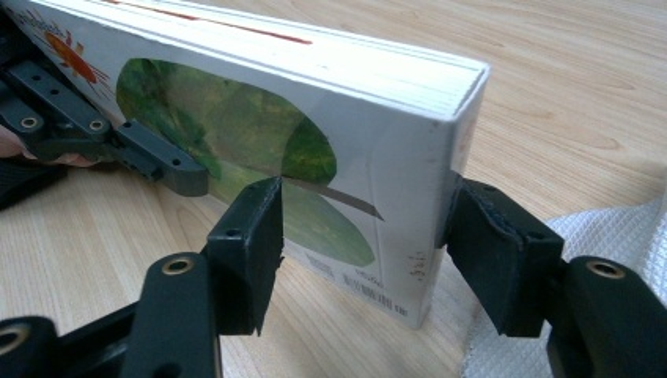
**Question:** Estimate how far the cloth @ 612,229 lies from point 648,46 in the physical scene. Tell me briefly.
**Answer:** Approximately 20.3 centimetres.

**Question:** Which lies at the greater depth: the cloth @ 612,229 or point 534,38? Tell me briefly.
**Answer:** Point 534,38, I'd say.

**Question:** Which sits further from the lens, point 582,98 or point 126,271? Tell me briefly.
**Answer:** Point 582,98 is further away.

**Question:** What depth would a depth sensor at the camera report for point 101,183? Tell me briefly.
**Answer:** It's roughly 23.6 centimetres from the lens.

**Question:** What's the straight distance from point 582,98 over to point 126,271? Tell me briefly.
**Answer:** Approximately 31.2 centimetres.

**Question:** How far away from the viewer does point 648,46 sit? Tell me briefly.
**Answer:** Approximately 26.5 centimetres.

